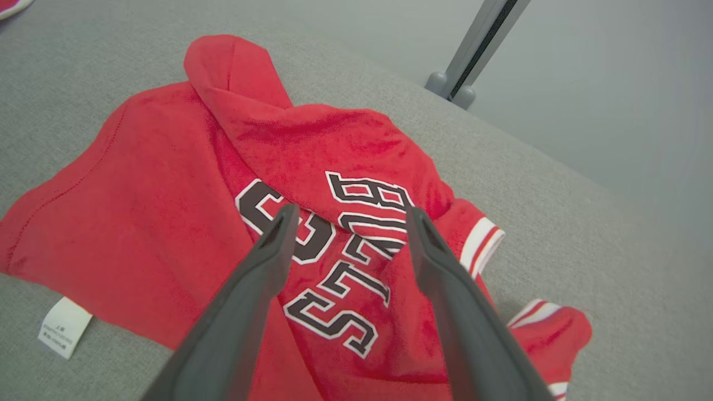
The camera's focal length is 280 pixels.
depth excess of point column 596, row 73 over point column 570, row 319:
0.29 m
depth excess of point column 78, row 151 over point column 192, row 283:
0.04 m
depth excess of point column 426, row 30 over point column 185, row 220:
0.36 m
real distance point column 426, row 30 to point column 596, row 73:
0.31 m
